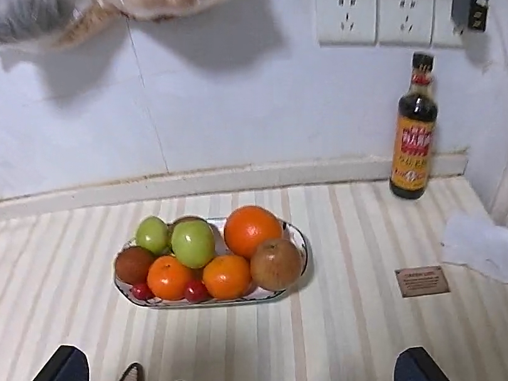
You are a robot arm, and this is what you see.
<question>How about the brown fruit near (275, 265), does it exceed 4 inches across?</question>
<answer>no</answer>
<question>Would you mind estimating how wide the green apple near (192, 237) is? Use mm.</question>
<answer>I'd estimate 54 millimeters.</answer>
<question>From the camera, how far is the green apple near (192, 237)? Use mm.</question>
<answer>It's roughly 476 millimeters from the lens.</answer>
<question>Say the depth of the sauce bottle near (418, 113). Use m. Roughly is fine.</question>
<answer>Looks like 0.50 meters.</answer>
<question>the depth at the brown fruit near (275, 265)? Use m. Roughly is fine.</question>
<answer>Approximately 0.45 meters.</answer>
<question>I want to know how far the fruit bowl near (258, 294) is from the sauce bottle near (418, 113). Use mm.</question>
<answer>346 millimeters</answer>
